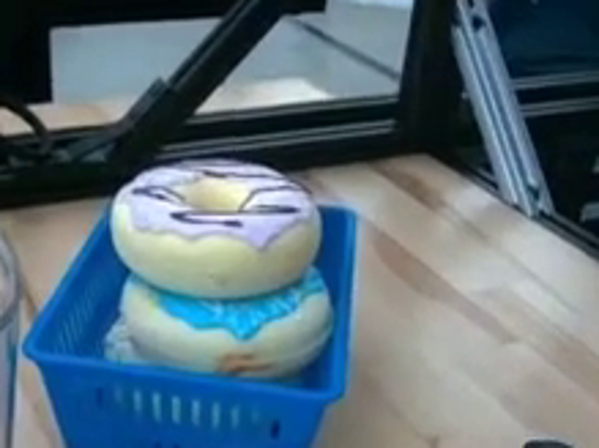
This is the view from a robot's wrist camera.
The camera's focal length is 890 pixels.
[request] Is it the case that the spot at 378,219 is closer to the camera than the spot at 581,219?
[reply] yes
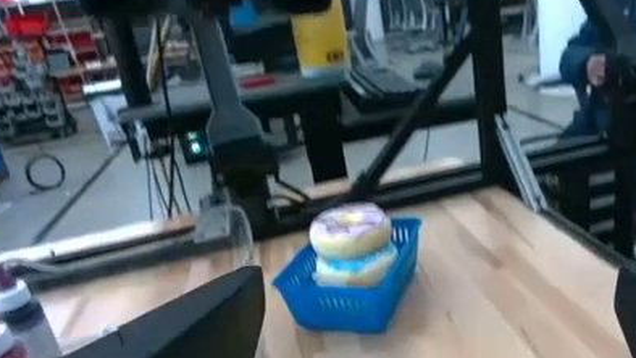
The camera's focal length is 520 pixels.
[request] Is it the case that the spot at 320,300 is closer to the camera than the spot at 75,228?
[reply] yes
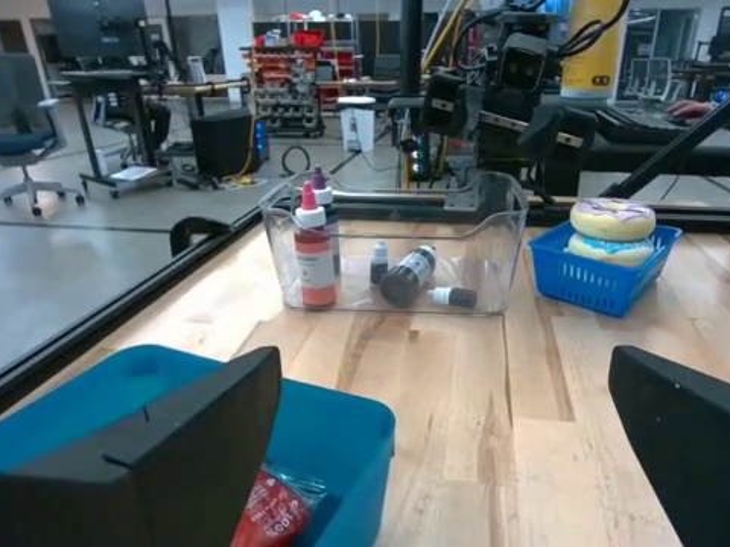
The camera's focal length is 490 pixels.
[request] Is it the case that the spot at 321,471 is closer to the camera than the spot at 686,239?
[reply] yes
